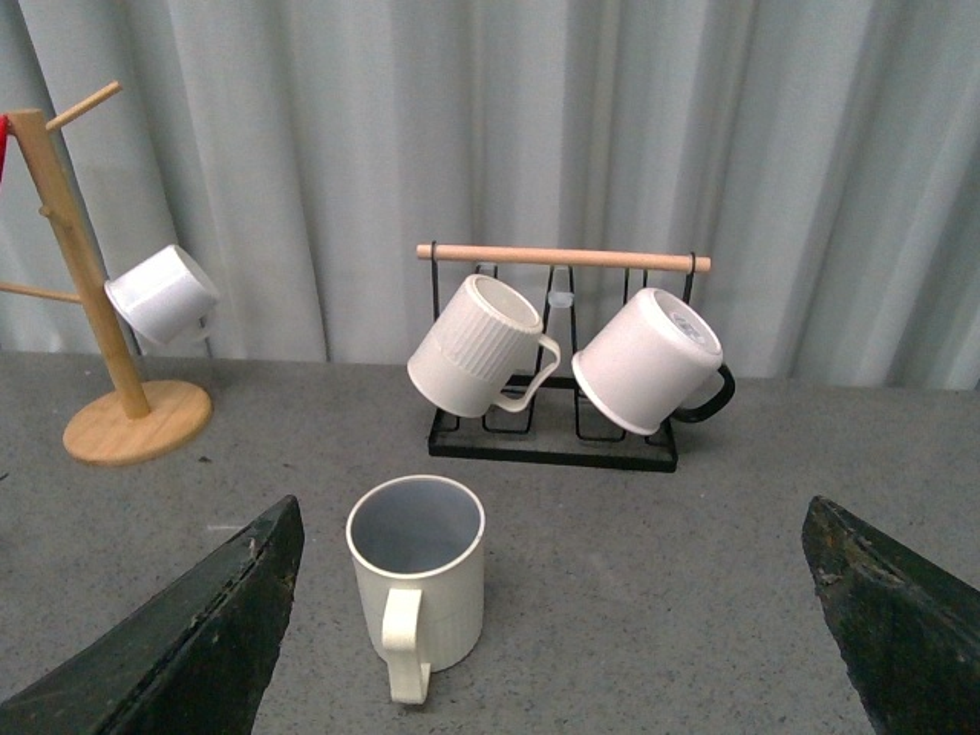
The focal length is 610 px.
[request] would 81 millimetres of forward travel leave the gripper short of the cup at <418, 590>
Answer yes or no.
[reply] yes
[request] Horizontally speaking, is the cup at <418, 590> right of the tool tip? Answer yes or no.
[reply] no
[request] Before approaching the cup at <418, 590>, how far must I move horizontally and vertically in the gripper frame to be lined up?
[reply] left: 48 millimetres, then down: 198 millimetres
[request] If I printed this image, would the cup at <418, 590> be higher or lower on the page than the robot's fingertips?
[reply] lower
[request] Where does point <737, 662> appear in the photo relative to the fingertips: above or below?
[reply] below
